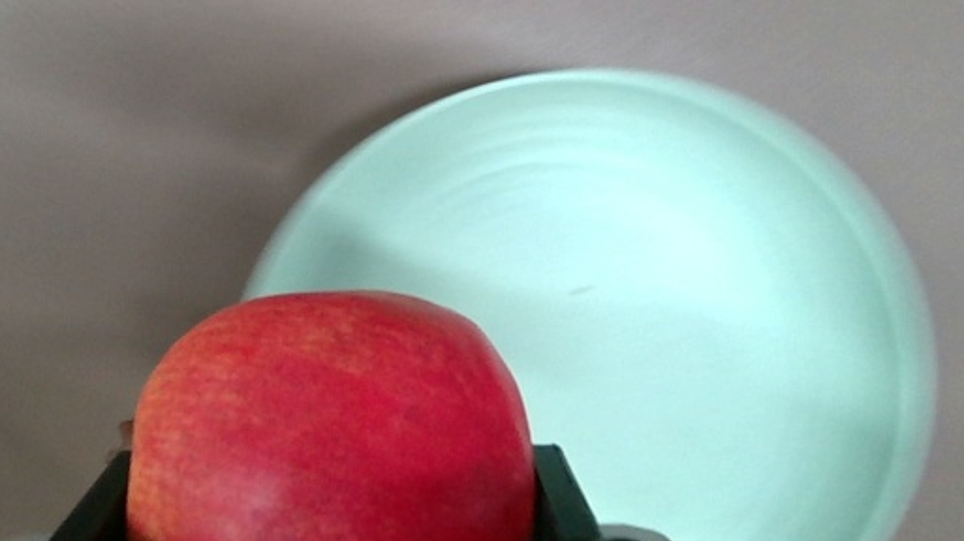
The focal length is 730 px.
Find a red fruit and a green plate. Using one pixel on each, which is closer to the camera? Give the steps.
Red fruit: pixel (331, 479), depth ≈ 11.0 cm
Green plate: pixel (694, 292), depth ≈ 25.6 cm
Comparison: 11.0 < 25.6
Closer to the camera: red fruit
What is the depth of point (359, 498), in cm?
11.0
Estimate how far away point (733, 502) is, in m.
0.267
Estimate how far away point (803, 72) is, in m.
0.245
